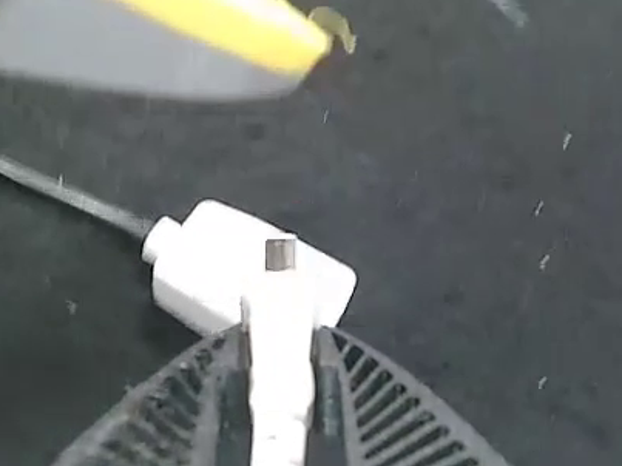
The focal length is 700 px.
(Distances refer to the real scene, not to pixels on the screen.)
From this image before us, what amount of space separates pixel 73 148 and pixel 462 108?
14.0cm

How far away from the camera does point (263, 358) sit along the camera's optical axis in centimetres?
11.2

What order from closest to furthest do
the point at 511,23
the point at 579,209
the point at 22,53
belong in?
the point at 22,53
the point at 579,209
the point at 511,23

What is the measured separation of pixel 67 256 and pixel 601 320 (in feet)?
0.56

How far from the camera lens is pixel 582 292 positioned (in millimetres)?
235

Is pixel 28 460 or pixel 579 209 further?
pixel 579 209

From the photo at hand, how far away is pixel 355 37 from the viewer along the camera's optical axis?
0.27m

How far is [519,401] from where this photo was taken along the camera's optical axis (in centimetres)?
20.8

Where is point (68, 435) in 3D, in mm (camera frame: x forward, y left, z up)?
(173, 59, -49)

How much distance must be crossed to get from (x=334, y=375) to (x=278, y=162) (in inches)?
5.07

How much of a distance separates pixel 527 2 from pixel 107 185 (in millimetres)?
203

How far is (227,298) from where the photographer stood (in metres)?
0.18

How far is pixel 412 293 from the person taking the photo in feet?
0.71

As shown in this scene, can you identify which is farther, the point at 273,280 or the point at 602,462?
the point at 602,462

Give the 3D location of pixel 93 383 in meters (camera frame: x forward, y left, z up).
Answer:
(0.180, 0.055, -0.038)

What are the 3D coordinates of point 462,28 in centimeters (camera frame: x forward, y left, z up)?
(28.6, -6.2, 8.3)

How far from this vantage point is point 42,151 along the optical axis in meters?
0.21

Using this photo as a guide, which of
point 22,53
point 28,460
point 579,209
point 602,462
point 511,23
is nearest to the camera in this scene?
point 22,53

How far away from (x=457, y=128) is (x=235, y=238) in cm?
10.9

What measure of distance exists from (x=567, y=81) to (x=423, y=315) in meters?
0.14

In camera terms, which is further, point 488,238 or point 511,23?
point 511,23

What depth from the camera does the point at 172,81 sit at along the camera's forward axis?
97mm

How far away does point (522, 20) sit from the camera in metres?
0.30
